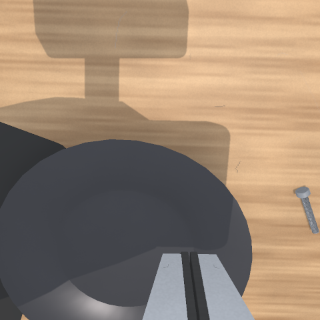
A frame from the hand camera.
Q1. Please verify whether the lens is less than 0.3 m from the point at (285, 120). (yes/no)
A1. yes

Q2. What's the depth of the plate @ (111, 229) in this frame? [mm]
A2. about 185 mm

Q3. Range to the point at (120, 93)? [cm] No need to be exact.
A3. about 16 cm

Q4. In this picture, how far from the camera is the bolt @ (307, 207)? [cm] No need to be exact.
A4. about 18 cm

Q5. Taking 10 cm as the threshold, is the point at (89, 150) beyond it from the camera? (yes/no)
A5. yes

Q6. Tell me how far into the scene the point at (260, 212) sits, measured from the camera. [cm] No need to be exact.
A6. about 18 cm

